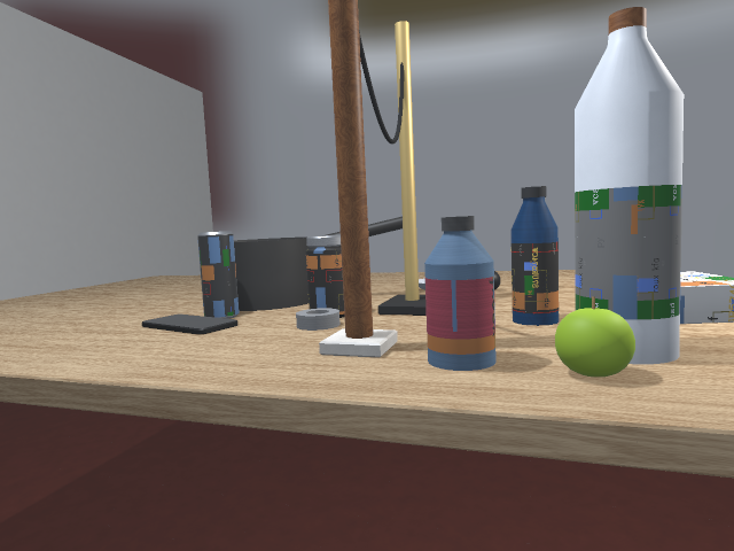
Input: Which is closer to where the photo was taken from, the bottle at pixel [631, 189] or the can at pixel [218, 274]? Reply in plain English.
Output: Comparing how far the bottle at pixel [631, 189] and the can at pixel [218, 274] are from the camera, the nearer is the bottle.
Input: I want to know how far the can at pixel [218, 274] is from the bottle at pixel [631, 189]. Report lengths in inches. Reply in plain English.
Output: The vector from the can at pixel [218, 274] to the bottle at pixel [631, 189] has a length of 21.8 inches.
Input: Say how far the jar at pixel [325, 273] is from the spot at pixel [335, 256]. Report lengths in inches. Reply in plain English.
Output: The straight-line distance between the jar at pixel [325, 273] and the spot at pixel [335, 256] is 1.1 inches.
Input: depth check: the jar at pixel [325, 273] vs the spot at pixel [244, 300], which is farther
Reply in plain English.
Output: For the jar at pixel [325, 273] versus the spot at pixel [244, 300], the deeper object is the spot at pixel [244, 300].
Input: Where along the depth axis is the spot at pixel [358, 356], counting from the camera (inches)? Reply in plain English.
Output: The spot at pixel [358, 356] sits 20.0 inches from the camera.
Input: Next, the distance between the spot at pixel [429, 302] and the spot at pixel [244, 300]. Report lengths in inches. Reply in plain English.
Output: The spot at pixel [429, 302] and the spot at pixel [244, 300] sit about 17.6 inches from each other.
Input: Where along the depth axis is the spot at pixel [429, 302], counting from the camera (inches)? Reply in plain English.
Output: Seen from the camera, the spot at pixel [429, 302] lies at a depth of 18.1 inches.
